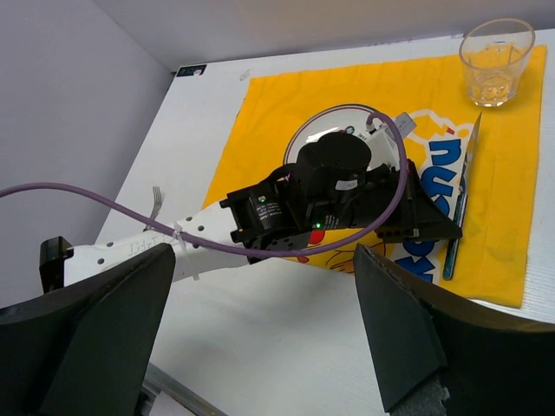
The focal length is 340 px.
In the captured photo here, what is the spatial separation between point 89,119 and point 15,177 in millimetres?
218

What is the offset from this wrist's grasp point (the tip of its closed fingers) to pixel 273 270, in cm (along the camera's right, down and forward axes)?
(-0.1, 8.1, 42.5)

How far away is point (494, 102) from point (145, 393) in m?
0.746

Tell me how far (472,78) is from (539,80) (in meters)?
0.104

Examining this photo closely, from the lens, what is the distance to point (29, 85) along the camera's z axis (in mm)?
732

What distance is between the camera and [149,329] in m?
0.122

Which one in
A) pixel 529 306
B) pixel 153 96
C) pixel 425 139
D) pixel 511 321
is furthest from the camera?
pixel 153 96

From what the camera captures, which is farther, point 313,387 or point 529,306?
point 313,387

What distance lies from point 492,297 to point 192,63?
89.3 centimetres

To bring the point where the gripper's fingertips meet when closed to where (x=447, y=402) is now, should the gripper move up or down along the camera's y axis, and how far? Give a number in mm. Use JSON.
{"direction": "down", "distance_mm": 24}

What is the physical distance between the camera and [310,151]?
13.36 inches

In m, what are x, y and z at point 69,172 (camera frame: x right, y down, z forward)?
(-0.509, -0.101, 0.823)

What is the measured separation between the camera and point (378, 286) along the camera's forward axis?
0.115 m

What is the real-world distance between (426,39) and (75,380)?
0.714 m

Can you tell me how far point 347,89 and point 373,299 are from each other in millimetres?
591

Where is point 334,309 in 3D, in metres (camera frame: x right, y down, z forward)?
(0.083, 0.143, 0.501)

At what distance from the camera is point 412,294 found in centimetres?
8.9

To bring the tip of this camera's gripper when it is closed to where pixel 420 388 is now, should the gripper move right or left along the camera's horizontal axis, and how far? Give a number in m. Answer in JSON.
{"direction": "right", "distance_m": 0.041}

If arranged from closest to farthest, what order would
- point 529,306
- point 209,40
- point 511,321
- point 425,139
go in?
point 511,321
point 529,306
point 425,139
point 209,40

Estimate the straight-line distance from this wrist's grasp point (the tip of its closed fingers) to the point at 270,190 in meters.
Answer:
0.240

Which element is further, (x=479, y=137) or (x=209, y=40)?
(x=209, y=40)

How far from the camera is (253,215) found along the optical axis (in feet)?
1.204

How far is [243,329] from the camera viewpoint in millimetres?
562

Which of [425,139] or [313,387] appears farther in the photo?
[425,139]

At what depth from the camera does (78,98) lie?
81.7cm

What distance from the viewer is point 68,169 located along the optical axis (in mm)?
821

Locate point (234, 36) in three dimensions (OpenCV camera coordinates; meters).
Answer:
(-0.100, -0.409, 0.782)
